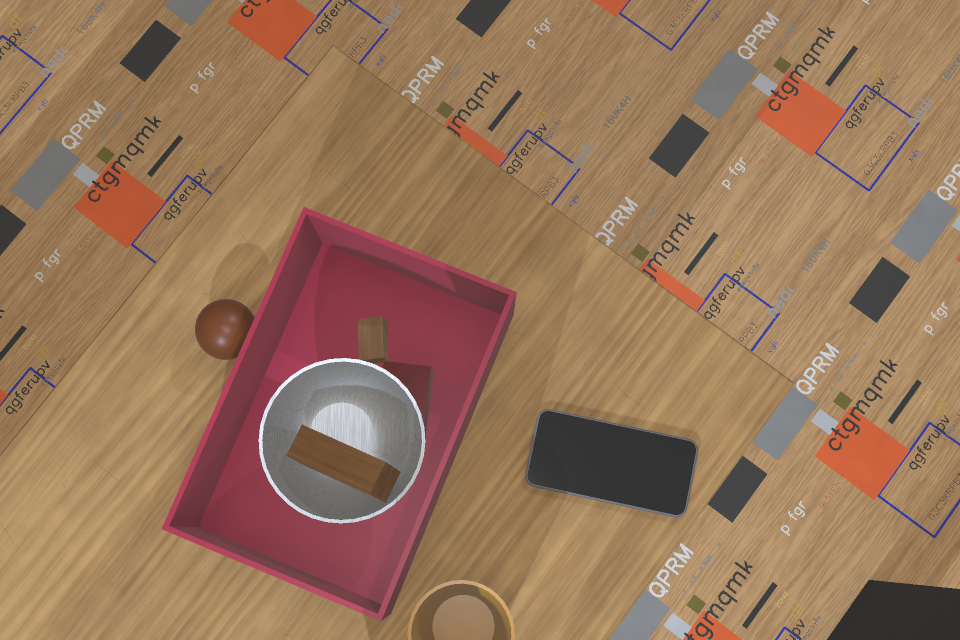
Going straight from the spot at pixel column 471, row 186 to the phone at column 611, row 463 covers 0.30 metres.
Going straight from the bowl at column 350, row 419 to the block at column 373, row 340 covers 0.07 metres.
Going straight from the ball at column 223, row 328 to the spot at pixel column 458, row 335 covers 0.22 metres.
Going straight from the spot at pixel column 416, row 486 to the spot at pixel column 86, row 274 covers 1.06 metres.
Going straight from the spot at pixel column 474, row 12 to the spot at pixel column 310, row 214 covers 1.10 metres.
